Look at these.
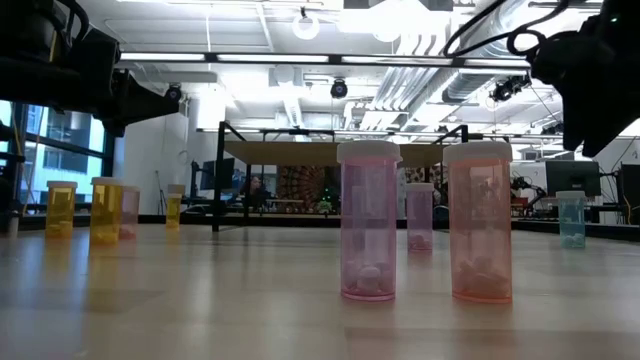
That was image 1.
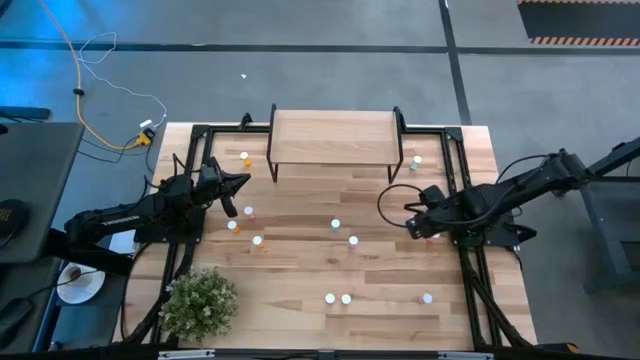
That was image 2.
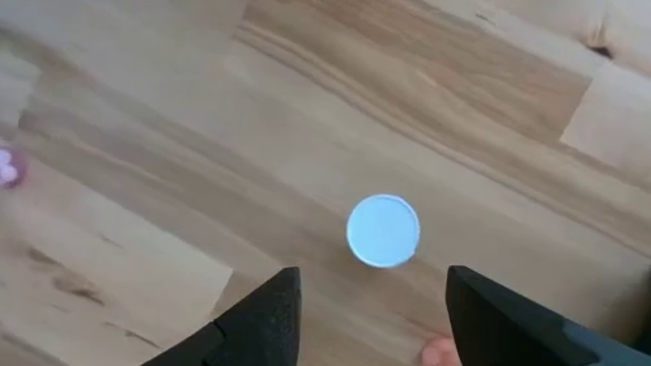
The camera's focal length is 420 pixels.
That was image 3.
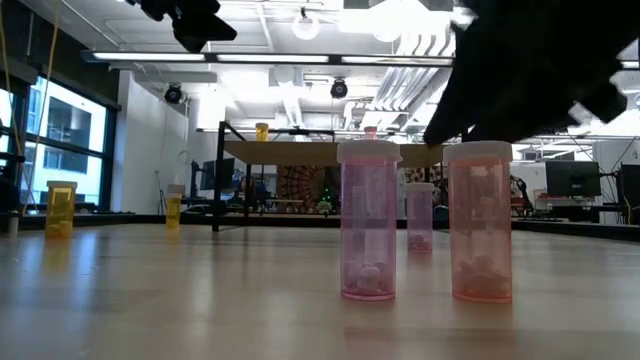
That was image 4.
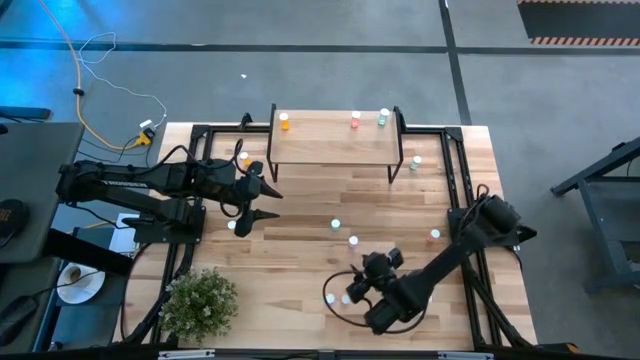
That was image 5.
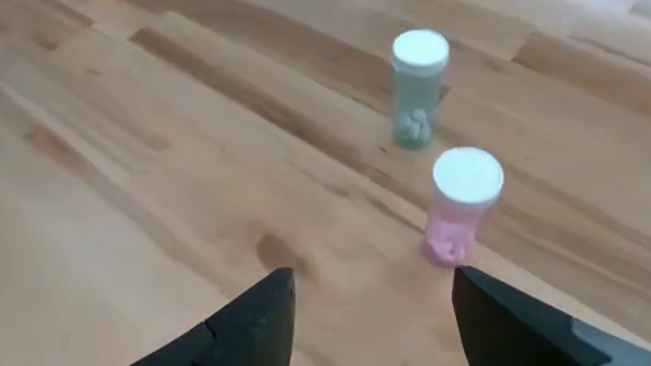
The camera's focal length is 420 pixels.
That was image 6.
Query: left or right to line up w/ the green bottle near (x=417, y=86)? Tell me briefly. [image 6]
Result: Confirmed: right.
